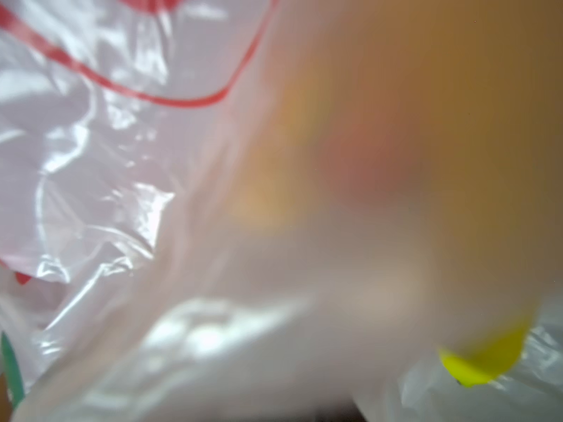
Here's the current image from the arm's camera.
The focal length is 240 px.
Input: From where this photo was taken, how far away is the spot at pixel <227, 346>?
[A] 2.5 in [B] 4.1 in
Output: [B] 4.1 in
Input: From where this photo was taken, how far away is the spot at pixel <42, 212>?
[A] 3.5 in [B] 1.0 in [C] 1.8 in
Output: [A] 3.5 in
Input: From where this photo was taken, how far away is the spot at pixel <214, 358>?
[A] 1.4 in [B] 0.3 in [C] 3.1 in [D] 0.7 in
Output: [C] 3.1 in
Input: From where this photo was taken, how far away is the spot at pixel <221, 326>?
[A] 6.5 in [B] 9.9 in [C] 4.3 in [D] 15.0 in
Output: [C] 4.3 in
